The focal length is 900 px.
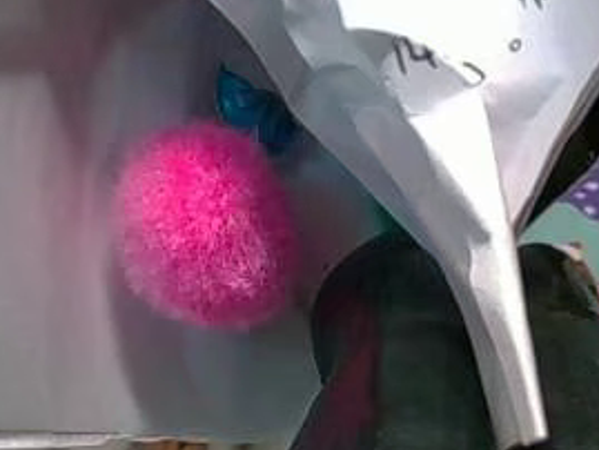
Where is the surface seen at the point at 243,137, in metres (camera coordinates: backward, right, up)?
(-0.104, -0.006, 0.010)

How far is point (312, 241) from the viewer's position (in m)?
0.104

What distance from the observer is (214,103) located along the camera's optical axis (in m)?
0.108

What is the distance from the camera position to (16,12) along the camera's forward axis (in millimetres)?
92

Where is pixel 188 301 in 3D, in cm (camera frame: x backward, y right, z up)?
(-10.0, -1.2, -0.8)

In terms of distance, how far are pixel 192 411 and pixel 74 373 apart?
0.052 feet

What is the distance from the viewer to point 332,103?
3.11 inches

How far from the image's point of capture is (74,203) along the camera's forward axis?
10.2 centimetres

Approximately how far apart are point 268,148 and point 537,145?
0.030 meters

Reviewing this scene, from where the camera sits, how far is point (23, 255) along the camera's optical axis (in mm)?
98

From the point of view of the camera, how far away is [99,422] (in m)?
0.105

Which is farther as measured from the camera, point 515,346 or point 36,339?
point 36,339

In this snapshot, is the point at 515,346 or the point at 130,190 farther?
the point at 130,190

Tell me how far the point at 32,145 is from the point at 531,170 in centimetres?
5.3

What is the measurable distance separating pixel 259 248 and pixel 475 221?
37 millimetres

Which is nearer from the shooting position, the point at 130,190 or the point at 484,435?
the point at 484,435

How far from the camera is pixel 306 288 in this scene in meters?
0.105
